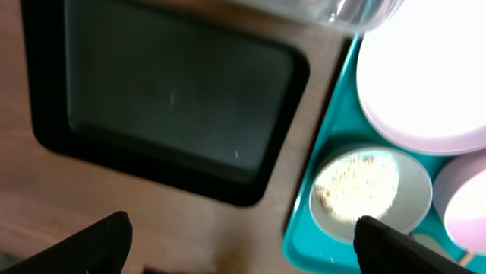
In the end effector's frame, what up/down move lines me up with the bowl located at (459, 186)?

Down 3.0 in.

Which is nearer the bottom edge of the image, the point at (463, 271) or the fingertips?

The point at (463, 271).

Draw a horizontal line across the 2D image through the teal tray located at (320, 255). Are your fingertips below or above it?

Above.

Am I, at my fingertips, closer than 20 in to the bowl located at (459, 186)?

Yes.

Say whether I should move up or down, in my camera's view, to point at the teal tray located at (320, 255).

Down.

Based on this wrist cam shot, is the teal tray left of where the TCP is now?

No.

